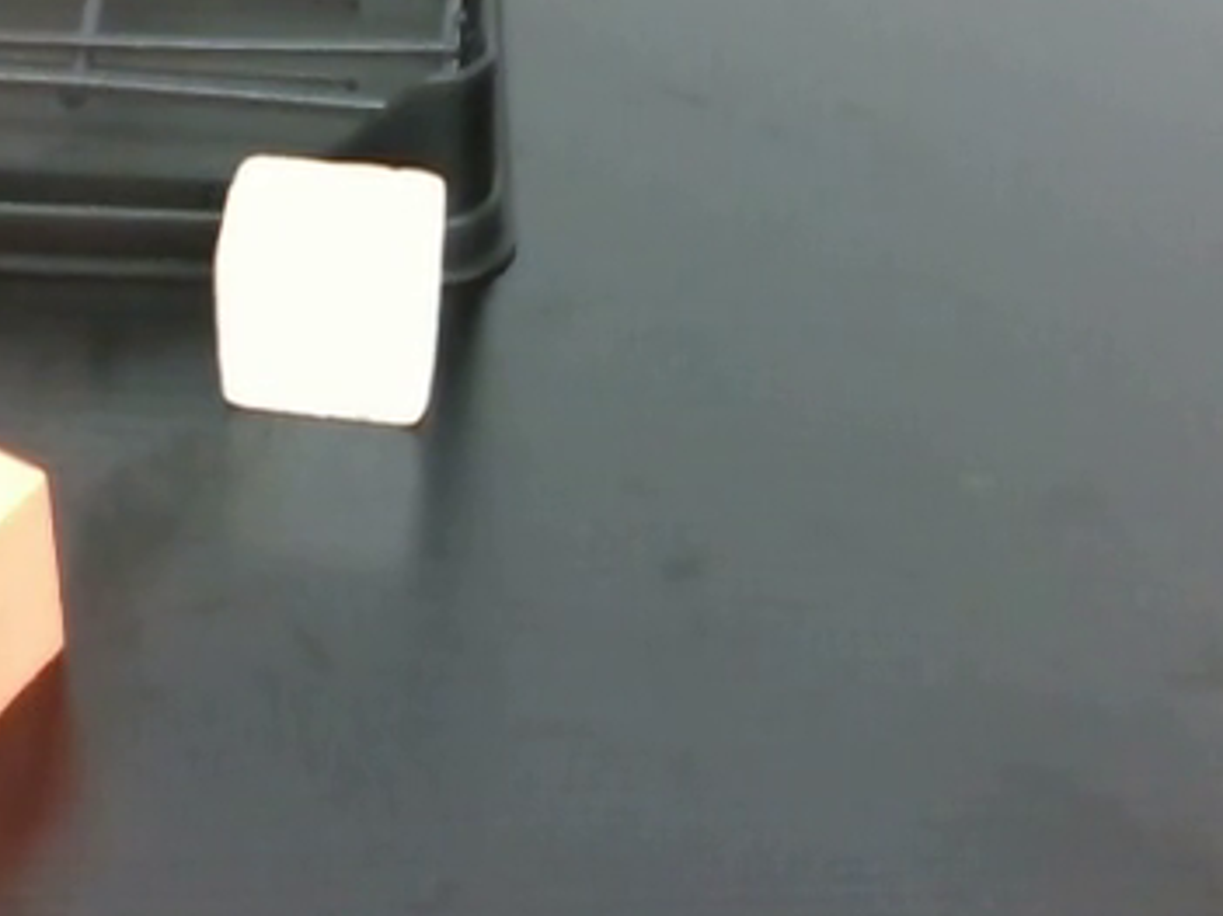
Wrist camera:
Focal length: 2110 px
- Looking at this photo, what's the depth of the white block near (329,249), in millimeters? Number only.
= 338
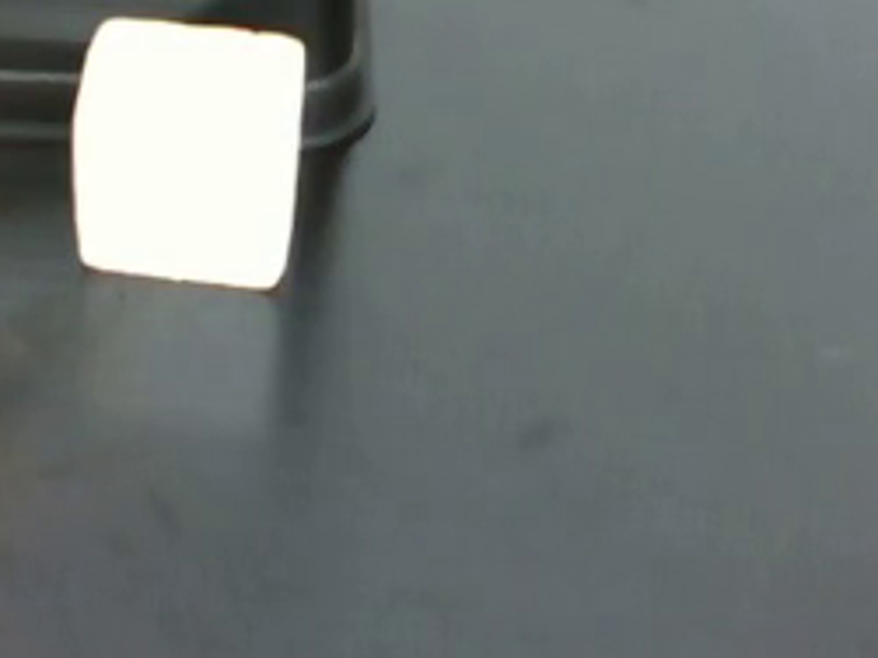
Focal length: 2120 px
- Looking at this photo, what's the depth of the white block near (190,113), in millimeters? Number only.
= 338
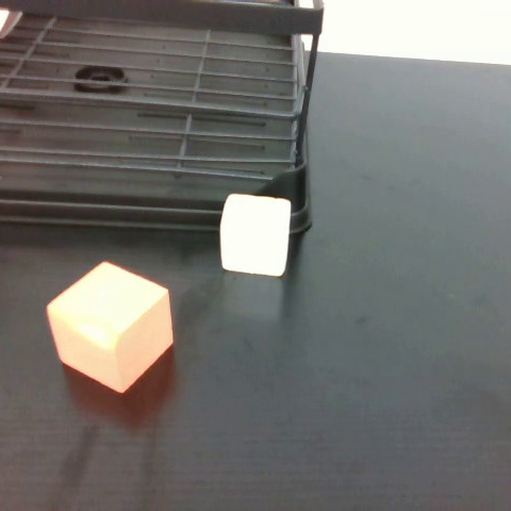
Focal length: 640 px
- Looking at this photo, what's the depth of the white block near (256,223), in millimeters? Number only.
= 338
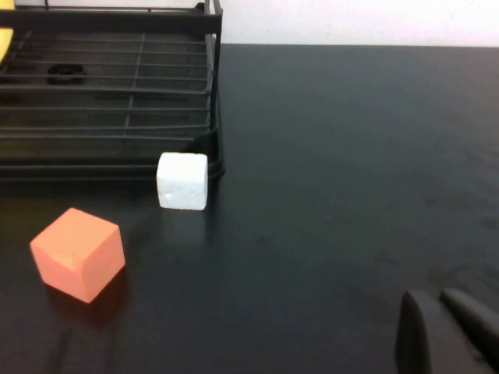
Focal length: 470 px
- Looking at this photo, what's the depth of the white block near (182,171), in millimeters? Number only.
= 340
